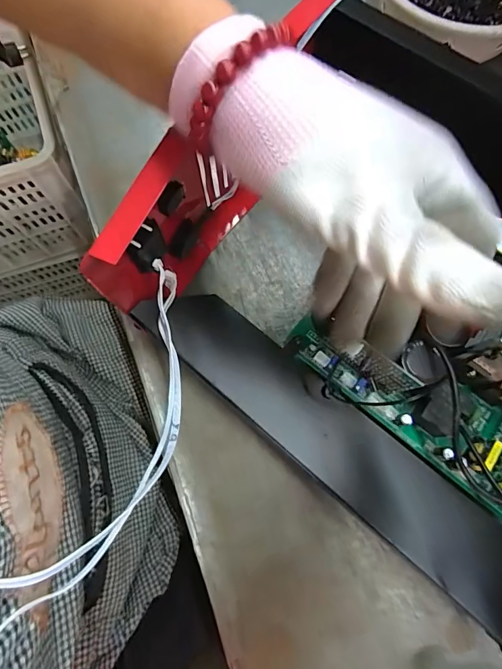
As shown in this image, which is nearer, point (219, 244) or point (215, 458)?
point (215, 458)

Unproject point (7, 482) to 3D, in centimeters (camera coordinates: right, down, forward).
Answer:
(-12.6, 7.4, 21.2)

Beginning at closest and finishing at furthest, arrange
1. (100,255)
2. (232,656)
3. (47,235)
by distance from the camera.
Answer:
(100,255) → (232,656) → (47,235)

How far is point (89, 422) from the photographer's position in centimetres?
36.4

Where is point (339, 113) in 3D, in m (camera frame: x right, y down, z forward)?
(0.030, -0.077, 0.131)

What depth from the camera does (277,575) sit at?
12.08 inches

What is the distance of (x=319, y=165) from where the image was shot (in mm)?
130

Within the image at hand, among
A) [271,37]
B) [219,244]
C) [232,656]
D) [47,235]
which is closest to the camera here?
[271,37]

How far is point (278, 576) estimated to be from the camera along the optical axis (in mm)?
307

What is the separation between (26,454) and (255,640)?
0.654 feet

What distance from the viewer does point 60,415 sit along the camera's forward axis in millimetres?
345

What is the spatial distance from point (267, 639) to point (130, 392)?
0.752 ft

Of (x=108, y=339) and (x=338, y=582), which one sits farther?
(x=108, y=339)

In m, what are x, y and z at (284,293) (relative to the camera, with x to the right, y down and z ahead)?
(0.028, -0.038, 0.345)

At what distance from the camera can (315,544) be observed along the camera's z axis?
307 millimetres

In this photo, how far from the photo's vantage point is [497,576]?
273 mm

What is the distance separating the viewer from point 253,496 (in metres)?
0.314

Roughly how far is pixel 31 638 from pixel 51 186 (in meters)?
0.638

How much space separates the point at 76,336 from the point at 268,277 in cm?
22.4

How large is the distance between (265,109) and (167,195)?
128 mm

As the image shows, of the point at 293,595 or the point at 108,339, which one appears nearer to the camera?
the point at 293,595

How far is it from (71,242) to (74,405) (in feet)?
1.932

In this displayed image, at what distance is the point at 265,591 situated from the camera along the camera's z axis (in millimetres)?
306
